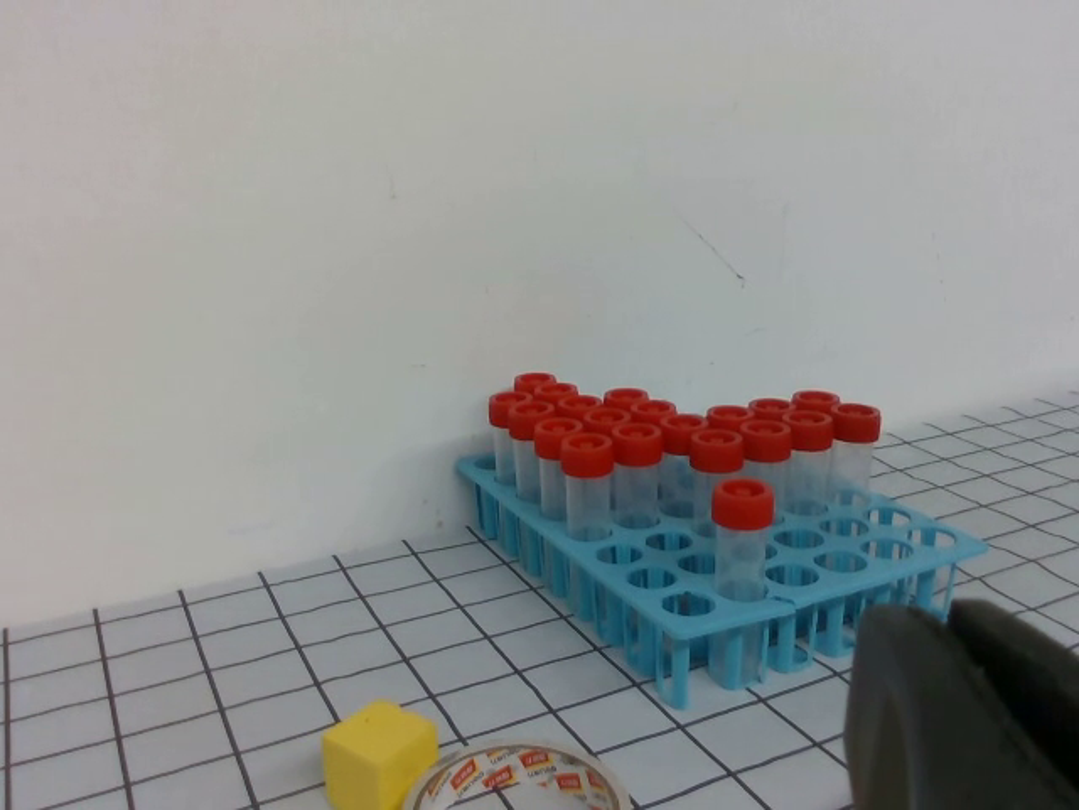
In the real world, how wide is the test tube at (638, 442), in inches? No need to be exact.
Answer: 1 inch
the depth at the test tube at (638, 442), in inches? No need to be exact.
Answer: 22 inches
